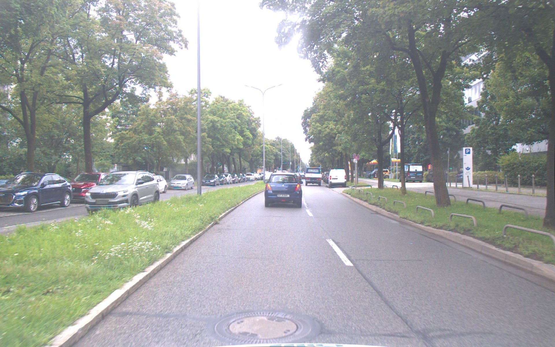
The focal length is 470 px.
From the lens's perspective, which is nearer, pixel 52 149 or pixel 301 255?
pixel 301 255

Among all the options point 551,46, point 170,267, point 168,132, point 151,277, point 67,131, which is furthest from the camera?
point 168,132

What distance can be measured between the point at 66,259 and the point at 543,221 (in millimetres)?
9541

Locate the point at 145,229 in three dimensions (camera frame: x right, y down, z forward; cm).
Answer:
(-279, 114, 955)

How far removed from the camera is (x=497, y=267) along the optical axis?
25.3 feet

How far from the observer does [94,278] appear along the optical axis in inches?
237

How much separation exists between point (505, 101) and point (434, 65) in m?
16.5

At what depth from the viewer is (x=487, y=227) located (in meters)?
10.8

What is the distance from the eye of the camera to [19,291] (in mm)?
5320

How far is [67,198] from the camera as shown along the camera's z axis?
23364 millimetres

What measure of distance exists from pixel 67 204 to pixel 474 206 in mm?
18821

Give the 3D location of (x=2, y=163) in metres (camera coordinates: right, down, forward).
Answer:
(-22.50, -0.52, 37.53)

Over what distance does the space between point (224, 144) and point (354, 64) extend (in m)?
55.4

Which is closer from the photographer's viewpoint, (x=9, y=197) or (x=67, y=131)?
(x=9, y=197)

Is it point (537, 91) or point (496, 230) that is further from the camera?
point (537, 91)

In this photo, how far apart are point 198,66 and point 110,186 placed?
5791mm

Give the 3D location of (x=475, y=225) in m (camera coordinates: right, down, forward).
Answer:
(4.64, 1.24, 11.17)

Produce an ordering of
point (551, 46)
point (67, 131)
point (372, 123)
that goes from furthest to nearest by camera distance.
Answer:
1. point (67, 131)
2. point (372, 123)
3. point (551, 46)

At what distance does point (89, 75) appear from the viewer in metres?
30.3

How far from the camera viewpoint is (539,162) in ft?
105

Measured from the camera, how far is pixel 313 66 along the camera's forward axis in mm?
17643

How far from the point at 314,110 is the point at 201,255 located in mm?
56786

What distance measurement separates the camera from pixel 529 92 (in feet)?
121
